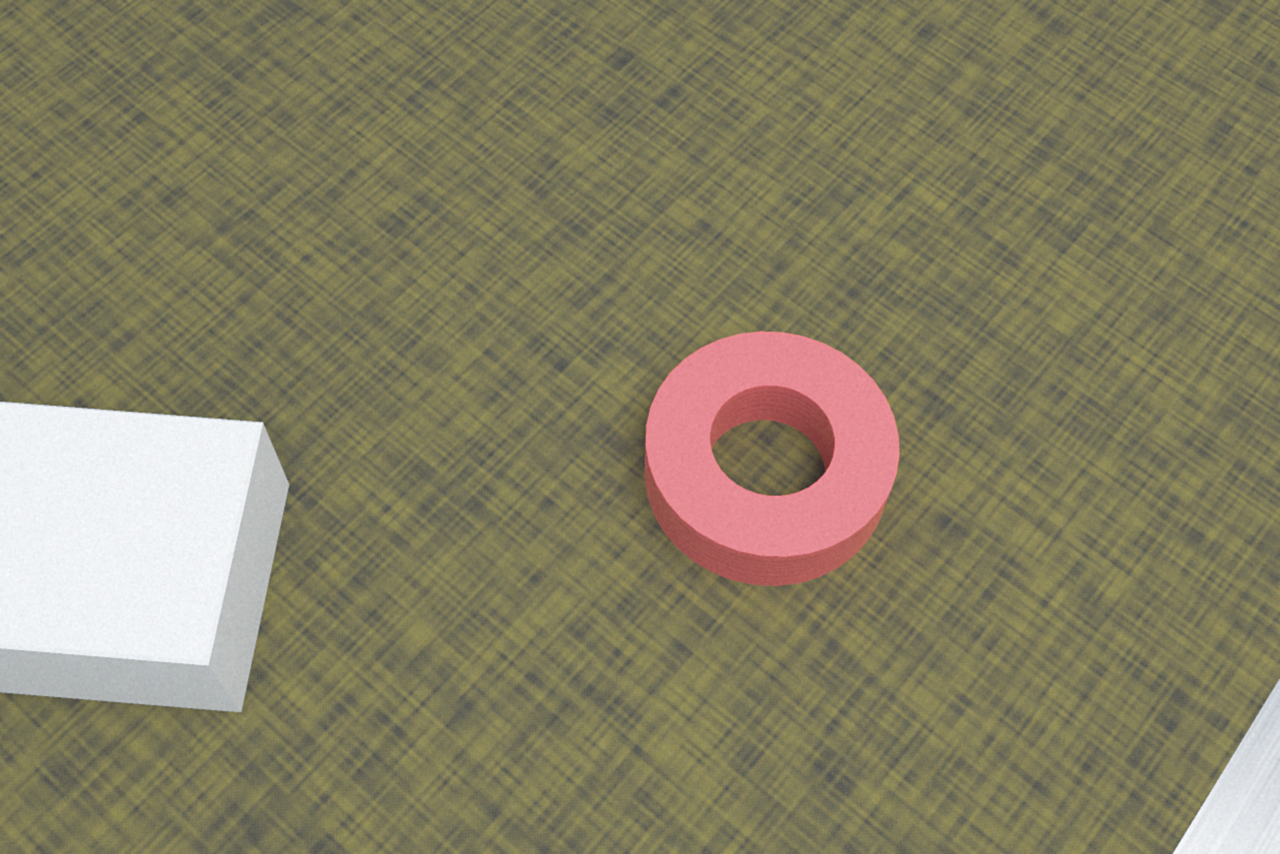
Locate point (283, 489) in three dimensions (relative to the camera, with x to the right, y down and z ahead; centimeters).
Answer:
(-9.3, 1.6, 39.4)

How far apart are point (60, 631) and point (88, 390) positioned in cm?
9.2

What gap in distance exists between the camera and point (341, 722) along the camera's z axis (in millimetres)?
370

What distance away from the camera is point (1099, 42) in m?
0.478

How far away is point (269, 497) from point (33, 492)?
55 mm

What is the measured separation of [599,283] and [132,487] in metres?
0.142

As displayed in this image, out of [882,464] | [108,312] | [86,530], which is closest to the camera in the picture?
[86,530]

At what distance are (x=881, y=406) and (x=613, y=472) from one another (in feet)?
0.238

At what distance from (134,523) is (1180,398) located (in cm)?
27.6

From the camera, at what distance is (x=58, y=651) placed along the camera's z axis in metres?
0.341

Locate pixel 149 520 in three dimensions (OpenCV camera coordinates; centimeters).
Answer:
(-11.5, 2.2, 35.6)

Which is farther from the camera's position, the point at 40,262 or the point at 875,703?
the point at 40,262

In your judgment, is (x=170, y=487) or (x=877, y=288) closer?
(x=170, y=487)

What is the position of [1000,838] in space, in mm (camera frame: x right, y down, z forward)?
(85, 97, 360)

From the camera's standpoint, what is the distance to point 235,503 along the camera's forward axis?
35.8cm

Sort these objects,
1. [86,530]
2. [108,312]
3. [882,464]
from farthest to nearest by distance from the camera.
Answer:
[108,312], [882,464], [86,530]

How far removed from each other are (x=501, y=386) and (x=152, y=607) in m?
0.114

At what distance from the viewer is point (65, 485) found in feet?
1.179

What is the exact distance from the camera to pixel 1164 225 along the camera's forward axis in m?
0.445

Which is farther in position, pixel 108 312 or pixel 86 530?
pixel 108 312

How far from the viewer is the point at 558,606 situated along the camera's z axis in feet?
1.265

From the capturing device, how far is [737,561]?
1.242 feet

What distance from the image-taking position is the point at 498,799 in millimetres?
362
